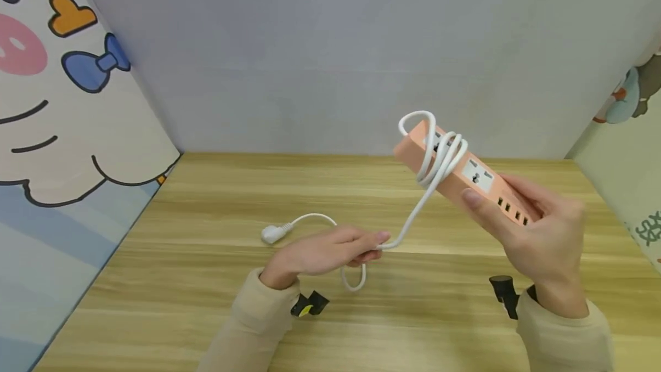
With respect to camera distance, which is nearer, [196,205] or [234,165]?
[196,205]

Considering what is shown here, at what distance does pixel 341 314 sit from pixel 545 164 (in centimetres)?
59.5

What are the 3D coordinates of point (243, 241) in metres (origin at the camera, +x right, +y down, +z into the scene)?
(-0.170, 0.120, 0.554)

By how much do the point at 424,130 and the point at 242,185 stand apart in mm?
498

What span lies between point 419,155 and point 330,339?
348 millimetres

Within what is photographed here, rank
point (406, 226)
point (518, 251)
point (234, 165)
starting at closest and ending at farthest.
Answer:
point (518, 251) < point (406, 226) < point (234, 165)

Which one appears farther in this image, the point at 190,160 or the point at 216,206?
the point at 190,160

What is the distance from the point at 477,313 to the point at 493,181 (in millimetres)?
304

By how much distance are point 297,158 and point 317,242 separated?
1.439 feet

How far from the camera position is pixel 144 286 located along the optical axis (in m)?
0.504

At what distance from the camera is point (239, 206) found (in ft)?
2.036

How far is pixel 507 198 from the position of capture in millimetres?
267

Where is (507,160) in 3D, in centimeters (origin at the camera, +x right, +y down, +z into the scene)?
(43.6, -6.9, 67.2)

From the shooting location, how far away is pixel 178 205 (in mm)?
631

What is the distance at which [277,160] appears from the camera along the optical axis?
2.386 feet

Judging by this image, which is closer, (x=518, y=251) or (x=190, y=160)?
(x=518, y=251)

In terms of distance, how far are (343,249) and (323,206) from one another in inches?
11.37

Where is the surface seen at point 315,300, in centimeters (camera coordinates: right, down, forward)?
(-2.0, 17.0, 37.6)

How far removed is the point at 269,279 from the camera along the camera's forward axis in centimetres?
32.0

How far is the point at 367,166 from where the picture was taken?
27.51 inches

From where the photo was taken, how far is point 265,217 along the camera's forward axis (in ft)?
1.956

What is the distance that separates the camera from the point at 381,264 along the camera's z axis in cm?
49.4

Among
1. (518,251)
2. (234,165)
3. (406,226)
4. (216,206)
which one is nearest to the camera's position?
(518,251)
